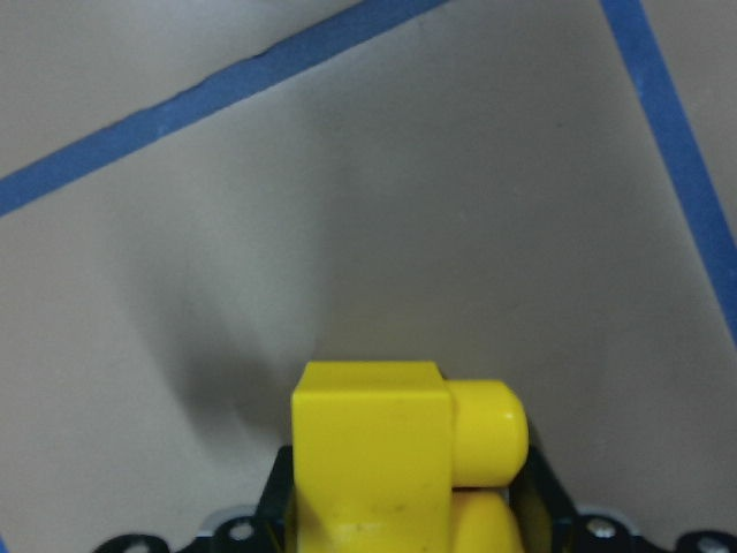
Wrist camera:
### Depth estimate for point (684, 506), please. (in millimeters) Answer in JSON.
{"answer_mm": 160}

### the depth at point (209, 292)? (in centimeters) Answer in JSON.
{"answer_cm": 16}

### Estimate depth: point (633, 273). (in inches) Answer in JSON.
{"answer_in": 6}

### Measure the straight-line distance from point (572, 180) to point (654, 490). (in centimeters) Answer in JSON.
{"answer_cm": 10}

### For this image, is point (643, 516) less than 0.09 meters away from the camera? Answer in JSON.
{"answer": false}

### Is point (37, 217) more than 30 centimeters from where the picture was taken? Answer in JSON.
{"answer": false}

